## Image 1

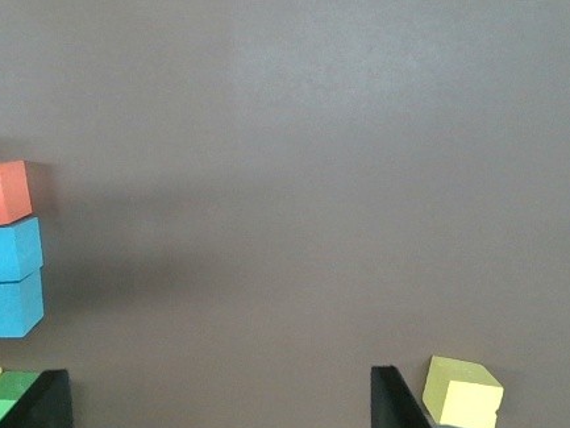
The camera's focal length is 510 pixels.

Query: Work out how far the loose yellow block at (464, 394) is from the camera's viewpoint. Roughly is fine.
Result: 58 cm
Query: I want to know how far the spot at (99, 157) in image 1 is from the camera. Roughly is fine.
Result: 57 cm
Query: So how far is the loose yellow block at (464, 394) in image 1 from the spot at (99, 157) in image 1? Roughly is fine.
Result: 49 cm
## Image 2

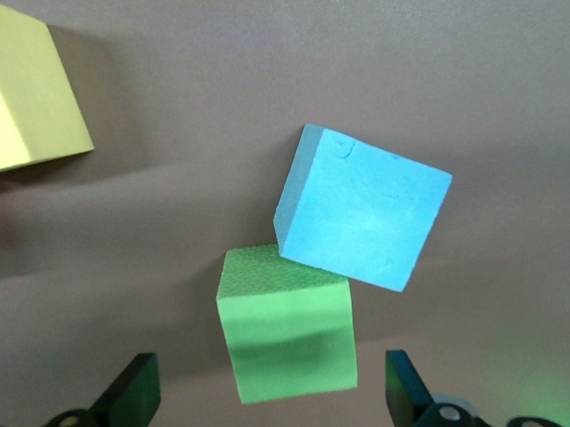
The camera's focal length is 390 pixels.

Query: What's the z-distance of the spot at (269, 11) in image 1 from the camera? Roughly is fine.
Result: 55 cm
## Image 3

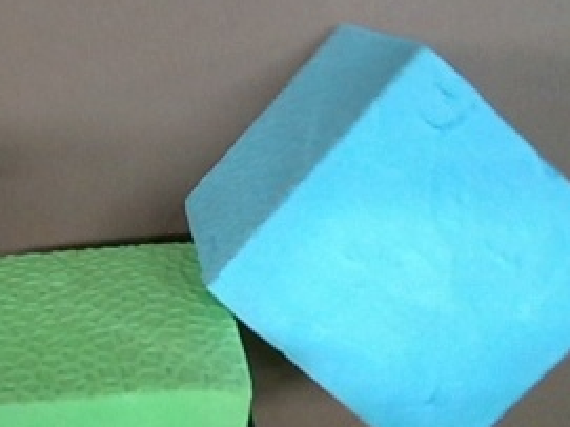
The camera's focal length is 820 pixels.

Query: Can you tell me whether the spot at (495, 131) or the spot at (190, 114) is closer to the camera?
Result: The spot at (495, 131)
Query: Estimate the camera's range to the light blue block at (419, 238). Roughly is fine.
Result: 15 cm
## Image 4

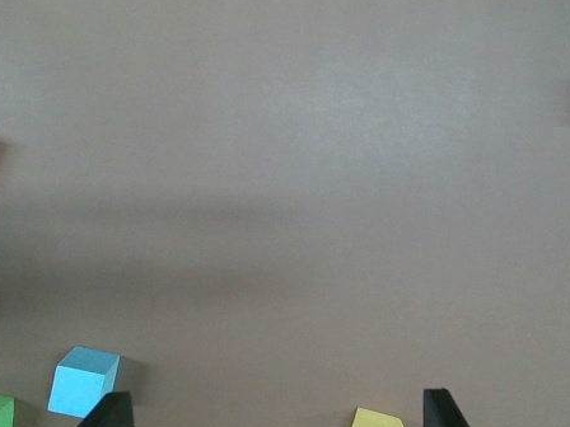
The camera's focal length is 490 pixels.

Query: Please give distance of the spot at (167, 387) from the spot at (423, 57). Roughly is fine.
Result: 55 cm
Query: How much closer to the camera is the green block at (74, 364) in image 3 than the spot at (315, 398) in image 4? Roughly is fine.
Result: 54 cm
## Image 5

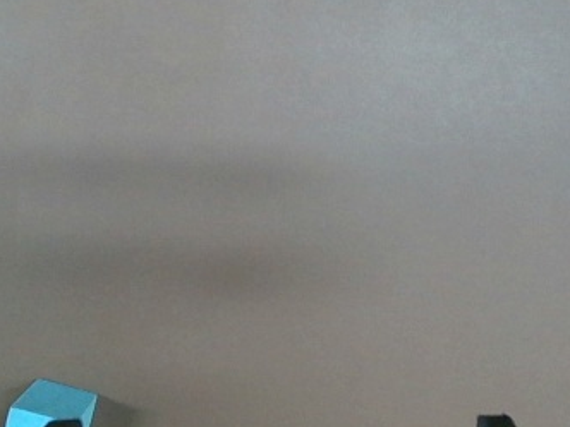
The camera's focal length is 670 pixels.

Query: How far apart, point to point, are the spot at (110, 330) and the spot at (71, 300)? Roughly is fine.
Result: 5 cm
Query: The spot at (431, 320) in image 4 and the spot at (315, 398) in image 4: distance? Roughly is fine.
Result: 19 cm
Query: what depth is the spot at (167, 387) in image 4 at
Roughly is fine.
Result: 67 cm
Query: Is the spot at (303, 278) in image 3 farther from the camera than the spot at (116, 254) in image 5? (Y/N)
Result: N
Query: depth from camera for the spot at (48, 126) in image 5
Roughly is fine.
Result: 61 cm
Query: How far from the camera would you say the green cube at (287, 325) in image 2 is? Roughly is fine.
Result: 17 cm
